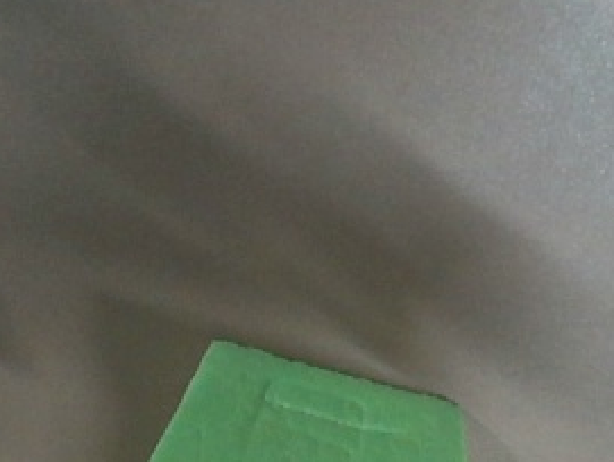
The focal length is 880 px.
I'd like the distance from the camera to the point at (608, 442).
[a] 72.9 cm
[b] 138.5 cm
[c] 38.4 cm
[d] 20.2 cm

[d] 20.2 cm

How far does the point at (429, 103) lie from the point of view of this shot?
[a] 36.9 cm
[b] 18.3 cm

[b] 18.3 cm

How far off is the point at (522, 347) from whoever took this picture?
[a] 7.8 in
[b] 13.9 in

[a] 7.8 in

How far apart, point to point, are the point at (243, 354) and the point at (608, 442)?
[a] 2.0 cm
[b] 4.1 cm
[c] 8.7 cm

[c] 8.7 cm

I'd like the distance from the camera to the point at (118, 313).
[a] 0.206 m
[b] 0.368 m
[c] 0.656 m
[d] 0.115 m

[a] 0.206 m

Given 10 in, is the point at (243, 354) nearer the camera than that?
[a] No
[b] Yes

[b] Yes

